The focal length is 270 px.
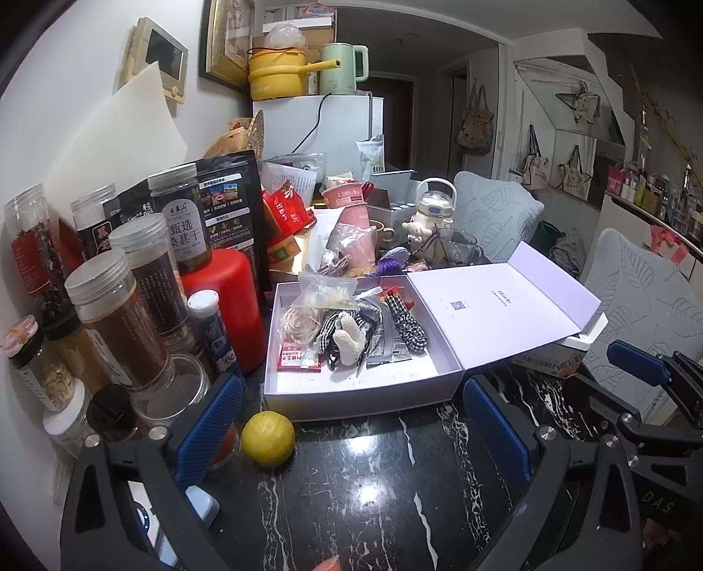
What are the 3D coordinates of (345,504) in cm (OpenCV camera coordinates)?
(-0.5, 20.3, 20.6)

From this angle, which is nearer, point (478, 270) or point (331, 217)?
point (478, 270)

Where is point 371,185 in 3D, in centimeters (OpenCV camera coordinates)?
(4.9, -24.7, 56.1)

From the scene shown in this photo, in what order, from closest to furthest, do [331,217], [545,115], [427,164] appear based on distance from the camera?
[331,217]
[545,115]
[427,164]

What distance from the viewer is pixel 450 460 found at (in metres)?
0.241

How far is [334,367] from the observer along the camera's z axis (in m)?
0.353

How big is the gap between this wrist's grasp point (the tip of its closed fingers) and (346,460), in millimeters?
182

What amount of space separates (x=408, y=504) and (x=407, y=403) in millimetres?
121

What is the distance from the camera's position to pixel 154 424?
163 mm

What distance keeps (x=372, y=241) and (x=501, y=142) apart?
1818 mm

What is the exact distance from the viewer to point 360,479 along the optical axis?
9.05 inches

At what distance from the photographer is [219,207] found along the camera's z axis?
0.334 m

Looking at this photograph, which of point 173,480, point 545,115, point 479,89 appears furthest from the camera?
point 479,89

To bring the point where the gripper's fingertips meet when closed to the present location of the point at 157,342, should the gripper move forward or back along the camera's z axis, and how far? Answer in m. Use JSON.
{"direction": "forward", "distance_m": 0.051}

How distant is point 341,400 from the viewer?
0.886 feet

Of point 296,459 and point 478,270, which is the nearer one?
point 296,459

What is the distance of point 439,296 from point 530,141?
2.090 m

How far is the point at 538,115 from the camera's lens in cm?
138.4

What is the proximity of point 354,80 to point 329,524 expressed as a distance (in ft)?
4.092

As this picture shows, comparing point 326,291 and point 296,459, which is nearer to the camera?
point 296,459

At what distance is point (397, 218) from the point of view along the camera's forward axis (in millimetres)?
649

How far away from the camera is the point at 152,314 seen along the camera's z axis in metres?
0.194

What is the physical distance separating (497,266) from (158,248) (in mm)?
526

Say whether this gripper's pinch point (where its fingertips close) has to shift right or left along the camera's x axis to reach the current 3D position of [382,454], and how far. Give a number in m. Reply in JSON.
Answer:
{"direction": "right", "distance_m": 0.036}

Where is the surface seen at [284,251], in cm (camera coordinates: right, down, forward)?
(-10.5, -7.4, 42.5)

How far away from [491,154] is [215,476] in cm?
237.3

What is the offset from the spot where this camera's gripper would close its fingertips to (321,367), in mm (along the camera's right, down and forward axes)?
(-38, 61, 224)
